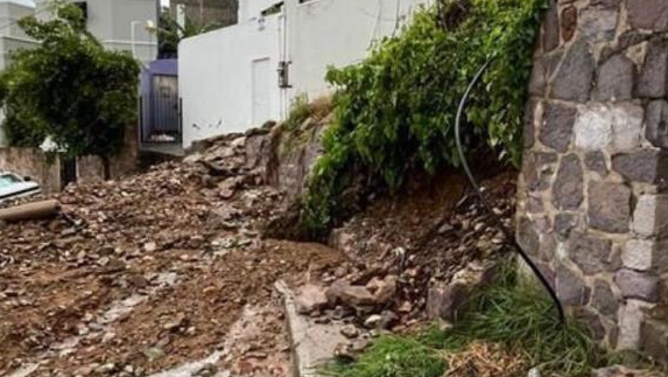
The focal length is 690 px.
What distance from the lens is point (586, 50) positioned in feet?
11.5

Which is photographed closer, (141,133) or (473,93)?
(473,93)

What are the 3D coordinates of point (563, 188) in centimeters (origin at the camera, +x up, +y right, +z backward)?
(0, 126, -375)

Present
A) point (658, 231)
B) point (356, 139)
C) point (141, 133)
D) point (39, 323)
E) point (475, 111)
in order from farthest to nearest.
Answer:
1. point (141, 133)
2. point (356, 139)
3. point (39, 323)
4. point (475, 111)
5. point (658, 231)

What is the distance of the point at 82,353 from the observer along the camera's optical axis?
207 inches

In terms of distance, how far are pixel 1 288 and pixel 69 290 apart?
703mm

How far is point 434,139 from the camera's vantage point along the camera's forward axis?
582 cm

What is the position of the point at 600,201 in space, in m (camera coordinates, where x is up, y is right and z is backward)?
(-0.07, 1.35, -3.44)

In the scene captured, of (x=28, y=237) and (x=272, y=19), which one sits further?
(x=272, y=19)

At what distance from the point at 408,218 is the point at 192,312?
2.09 meters

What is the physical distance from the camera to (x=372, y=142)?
21.6ft

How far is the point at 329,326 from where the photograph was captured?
491 centimetres

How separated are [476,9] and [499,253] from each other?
2.24m

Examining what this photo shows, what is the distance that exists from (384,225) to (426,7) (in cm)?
263

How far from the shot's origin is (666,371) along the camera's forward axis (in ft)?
9.61

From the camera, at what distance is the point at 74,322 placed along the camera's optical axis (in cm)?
593

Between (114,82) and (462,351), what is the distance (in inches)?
584

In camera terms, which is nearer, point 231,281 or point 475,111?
point 475,111

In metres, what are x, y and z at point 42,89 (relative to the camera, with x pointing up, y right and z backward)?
(2.30, -6.79, -16.16)

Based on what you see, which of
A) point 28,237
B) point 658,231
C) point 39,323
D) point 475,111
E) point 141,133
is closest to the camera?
point 658,231

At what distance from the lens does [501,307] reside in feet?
13.3

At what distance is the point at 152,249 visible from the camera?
26.2 feet

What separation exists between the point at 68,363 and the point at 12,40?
63.8ft
